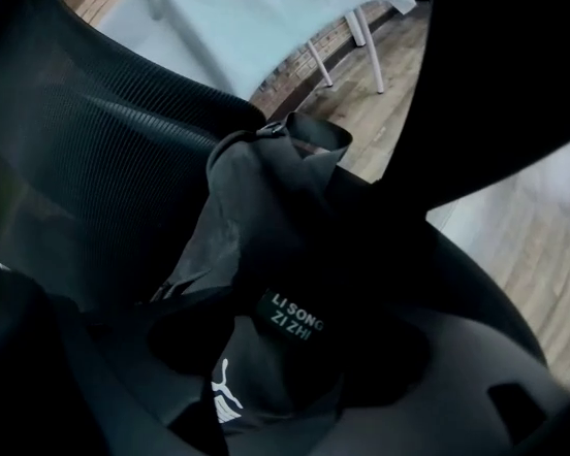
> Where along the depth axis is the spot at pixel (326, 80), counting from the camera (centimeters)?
68.7cm
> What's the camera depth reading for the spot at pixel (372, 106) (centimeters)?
55.1cm
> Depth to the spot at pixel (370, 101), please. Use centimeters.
55.9cm
